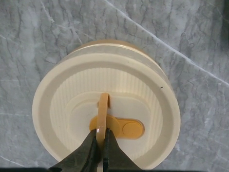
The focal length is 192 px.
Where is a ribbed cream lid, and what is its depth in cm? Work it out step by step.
Position in the image: (61, 106)
Edges: (34, 95), (179, 109)
Span in pixels = √((179 - 34)² + (109 - 95)²) = 146 px
Physical span ≈ 10.3 cm
Distance = focal length · physical span / span in pixels = 192 · 10.3 / 146 = 13.5 cm
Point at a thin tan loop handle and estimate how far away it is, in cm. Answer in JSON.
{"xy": [103, 108], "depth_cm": 13.1}
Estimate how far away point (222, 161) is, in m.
0.257
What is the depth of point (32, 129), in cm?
23.4
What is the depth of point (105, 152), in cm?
9.7
